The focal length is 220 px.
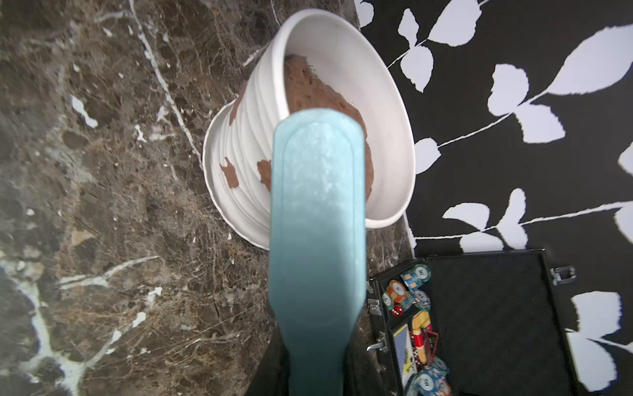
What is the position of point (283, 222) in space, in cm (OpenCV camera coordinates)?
(-1.0, 0.6, 7.5)

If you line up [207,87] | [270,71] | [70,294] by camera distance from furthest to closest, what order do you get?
1. [207,87]
2. [70,294]
3. [270,71]

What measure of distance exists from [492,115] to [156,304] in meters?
0.64

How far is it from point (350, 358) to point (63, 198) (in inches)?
10.72

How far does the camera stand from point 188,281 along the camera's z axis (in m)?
0.25

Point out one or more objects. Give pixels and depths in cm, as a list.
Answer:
- white saucer [212,161]: 27.0 cm
- teal brush [316,206]: 7.5 cm
- white ribbed ceramic pot [255,113]: 17.5 cm

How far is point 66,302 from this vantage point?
0.19m

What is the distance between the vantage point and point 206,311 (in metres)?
0.25

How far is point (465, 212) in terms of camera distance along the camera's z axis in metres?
0.51

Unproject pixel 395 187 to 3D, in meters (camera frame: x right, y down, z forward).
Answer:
(0.101, -0.018, 0.273)

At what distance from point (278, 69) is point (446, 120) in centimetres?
50.9

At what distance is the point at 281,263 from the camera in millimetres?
73

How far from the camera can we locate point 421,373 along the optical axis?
1.499ft

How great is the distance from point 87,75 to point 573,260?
746 mm

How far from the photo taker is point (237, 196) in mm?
239

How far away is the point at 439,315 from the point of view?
0.53 metres

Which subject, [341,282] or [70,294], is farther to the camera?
[70,294]

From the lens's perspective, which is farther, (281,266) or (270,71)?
(270,71)
